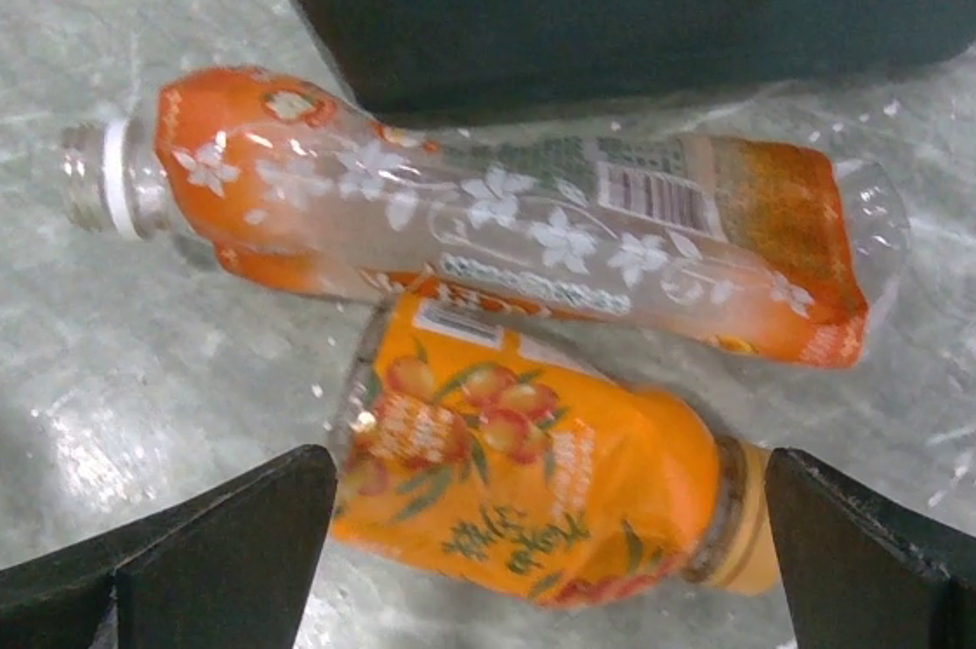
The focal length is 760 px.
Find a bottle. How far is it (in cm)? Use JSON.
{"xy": [719, 240], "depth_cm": 18.2}
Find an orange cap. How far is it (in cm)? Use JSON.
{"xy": [745, 573], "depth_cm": 18.8}
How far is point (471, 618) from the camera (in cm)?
21.4
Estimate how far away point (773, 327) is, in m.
0.176
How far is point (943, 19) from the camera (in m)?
0.220
